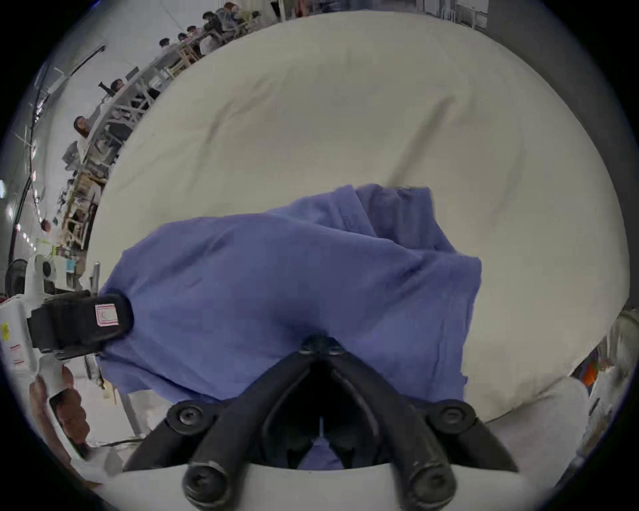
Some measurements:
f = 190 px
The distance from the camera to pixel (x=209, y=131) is 0.234 m.
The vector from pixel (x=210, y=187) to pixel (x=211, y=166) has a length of 0.036 m.
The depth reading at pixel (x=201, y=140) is 0.234 m.
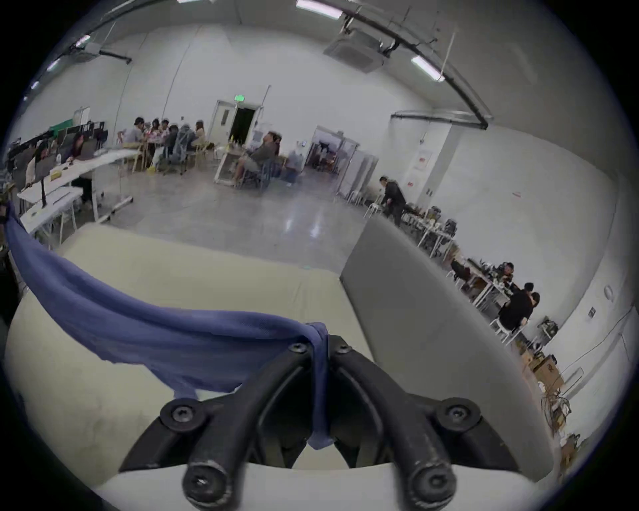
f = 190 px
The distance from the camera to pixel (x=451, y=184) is 5.426 m.
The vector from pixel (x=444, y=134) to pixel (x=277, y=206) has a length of 6.706 m.
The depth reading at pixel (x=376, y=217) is 1.012 m.
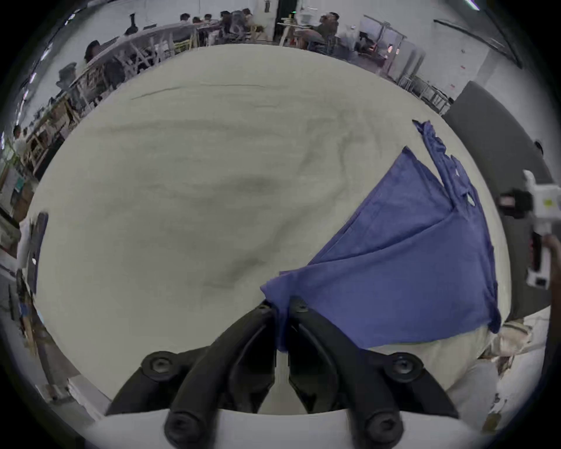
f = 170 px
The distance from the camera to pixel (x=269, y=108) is 0.231 m.
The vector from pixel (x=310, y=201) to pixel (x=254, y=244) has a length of 0.074 m.
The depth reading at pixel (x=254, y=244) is 0.161 m.
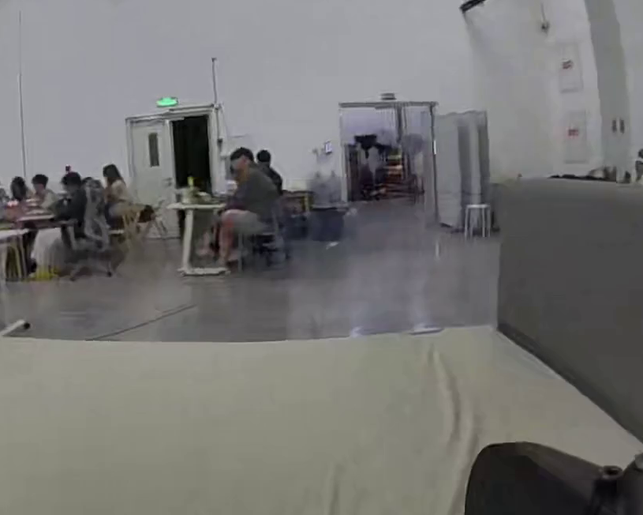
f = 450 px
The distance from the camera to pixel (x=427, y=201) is 7.866 m.
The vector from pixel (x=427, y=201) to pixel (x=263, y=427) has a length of 7.310 m.
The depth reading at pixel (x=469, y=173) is 6.478 m.
